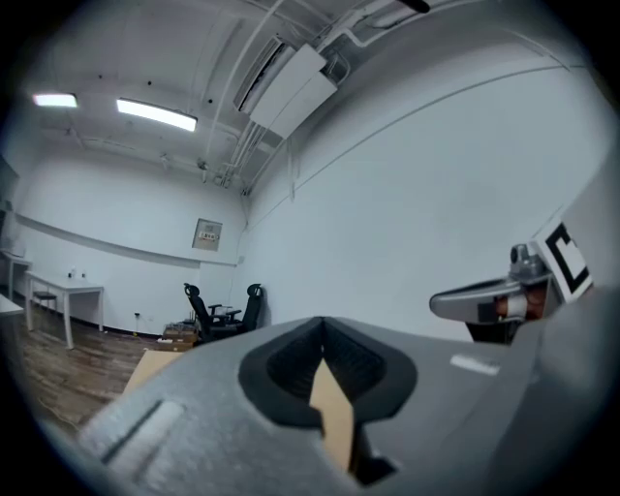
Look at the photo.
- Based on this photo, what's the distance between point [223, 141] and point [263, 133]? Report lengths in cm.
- Approx. 70 cm.
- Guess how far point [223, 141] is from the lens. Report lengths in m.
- Approx. 1.69 m.
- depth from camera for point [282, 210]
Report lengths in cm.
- Approx. 156 cm.
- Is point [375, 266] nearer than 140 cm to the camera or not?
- Yes.
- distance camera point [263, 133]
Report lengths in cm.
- Approx. 158 cm.
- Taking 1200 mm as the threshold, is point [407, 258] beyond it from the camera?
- No.
